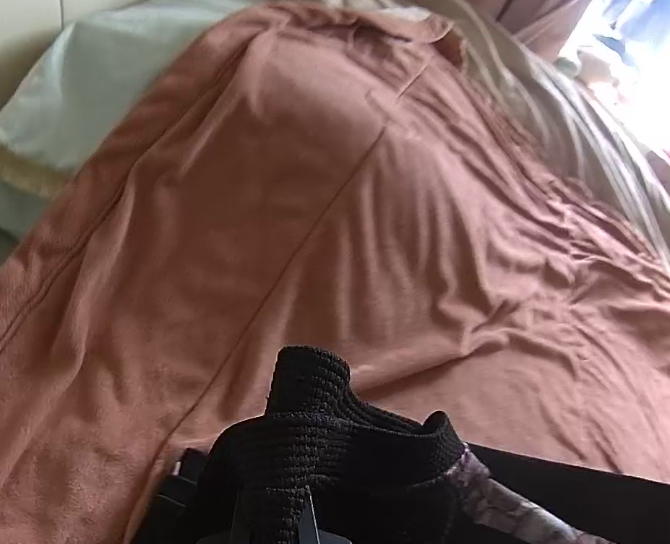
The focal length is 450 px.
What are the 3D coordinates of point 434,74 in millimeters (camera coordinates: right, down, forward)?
(138, -271, 550)

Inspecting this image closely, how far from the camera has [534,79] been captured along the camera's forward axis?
843 millimetres

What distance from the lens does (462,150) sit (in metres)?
0.524

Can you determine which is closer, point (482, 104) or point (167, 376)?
point (167, 376)

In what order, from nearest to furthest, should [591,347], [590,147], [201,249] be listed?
[201,249], [591,347], [590,147]

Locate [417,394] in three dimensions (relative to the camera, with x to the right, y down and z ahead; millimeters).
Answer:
(59, 83, 298)

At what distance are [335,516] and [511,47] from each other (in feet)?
3.511

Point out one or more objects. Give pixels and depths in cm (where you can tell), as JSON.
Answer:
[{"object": "pale green pillow", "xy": [79, 98], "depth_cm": 24.7}, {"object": "waistband", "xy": [310, 387]}, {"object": "rust-brown blanket", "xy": [339, 228], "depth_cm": 29.1}, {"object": "small black garment", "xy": [541, 532]}]

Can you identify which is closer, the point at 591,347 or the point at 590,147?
the point at 591,347

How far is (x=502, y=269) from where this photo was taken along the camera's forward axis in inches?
16.78

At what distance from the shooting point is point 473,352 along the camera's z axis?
1.162ft

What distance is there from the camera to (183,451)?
19.7cm

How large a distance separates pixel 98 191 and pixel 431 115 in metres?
0.385

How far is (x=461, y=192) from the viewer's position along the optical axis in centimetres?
38.9

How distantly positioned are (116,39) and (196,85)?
0.268ft

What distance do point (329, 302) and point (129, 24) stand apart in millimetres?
258

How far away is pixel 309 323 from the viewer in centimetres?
27.2

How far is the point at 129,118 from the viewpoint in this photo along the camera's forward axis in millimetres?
246
